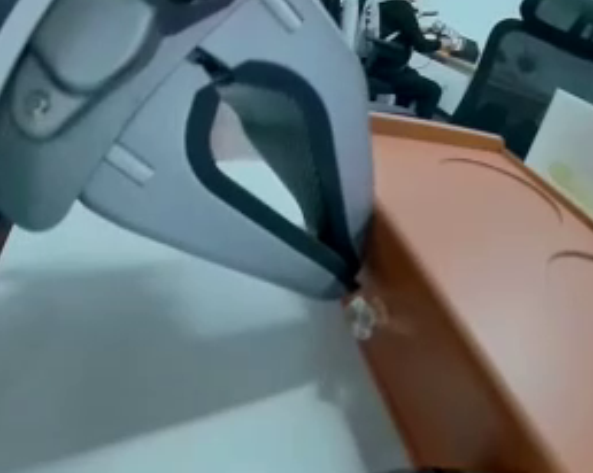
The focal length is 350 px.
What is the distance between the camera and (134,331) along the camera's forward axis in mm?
171

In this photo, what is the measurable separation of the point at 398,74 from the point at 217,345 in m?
2.597

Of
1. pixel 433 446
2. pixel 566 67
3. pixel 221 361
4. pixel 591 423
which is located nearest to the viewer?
pixel 591 423

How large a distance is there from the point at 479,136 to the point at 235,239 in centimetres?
19.7

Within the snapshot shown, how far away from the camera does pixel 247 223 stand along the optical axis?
117 mm

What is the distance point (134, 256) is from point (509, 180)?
0.230 meters

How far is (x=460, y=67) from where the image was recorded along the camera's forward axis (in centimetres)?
215.5

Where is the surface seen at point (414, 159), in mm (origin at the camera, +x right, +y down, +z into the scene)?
(64, -46, 192)

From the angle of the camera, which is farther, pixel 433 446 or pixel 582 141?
pixel 582 141

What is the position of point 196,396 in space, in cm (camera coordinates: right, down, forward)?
(-4.5, 6.3, 14.4)

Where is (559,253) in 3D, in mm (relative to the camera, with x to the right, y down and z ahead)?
(122, 4, 133)

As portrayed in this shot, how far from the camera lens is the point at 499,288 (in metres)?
0.118

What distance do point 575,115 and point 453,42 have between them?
8.708ft

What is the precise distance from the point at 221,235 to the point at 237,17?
6.3cm

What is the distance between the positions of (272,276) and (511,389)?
9.0 cm

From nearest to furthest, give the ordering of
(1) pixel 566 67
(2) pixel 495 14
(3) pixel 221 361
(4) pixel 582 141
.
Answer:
(3) pixel 221 361 < (4) pixel 582 141 < (1) pixel 566 67 < (2) pixel 495 14

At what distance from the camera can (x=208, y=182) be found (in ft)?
0.359

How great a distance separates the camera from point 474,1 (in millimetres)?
2651

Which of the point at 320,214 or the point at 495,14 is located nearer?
the point at 320,214

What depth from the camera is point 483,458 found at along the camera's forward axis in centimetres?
8.9

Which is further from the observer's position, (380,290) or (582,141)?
(582,141)

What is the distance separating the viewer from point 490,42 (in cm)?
96.6

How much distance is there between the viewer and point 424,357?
0.364 feet
